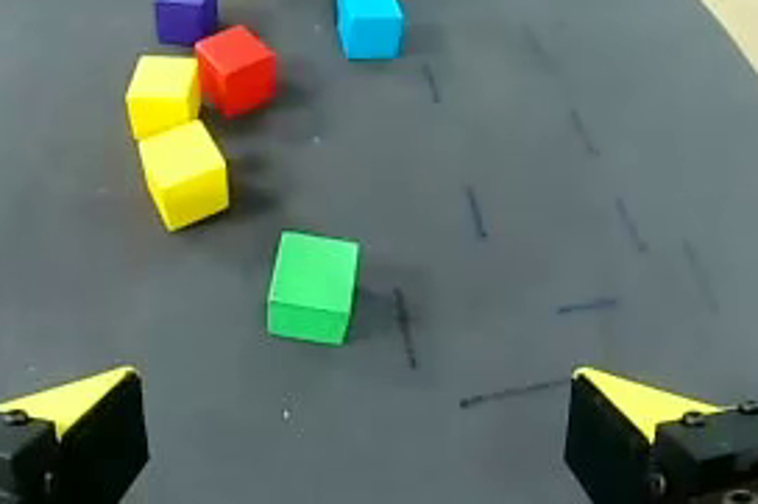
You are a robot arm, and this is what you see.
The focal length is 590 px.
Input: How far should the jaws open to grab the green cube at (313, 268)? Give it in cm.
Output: 3 cm
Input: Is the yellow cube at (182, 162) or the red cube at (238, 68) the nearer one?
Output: the yellow cube
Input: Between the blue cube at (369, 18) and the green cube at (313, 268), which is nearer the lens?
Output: the green cube
